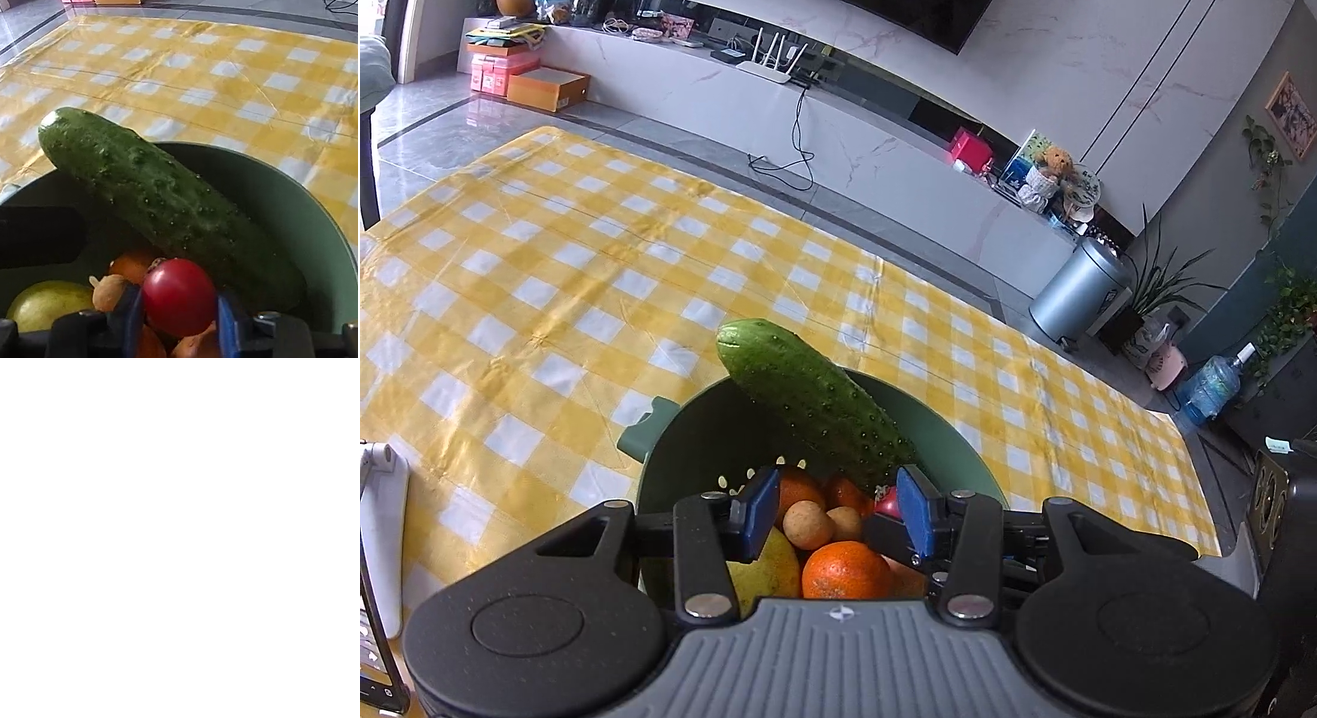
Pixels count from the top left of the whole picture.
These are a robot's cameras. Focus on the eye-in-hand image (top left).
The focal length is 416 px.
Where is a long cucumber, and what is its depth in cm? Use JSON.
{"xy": [164, 207], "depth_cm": 17.7}
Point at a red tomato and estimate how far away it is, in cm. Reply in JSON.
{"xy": [179, 296], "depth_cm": 13.2}
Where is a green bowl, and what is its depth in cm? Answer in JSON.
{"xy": [330, 235], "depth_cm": 16.5}
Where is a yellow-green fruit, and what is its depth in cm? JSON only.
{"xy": [46, 304], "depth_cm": 18.9}
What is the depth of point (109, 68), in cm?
46.6
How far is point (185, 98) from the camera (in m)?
0.390
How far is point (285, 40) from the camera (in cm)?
43.7
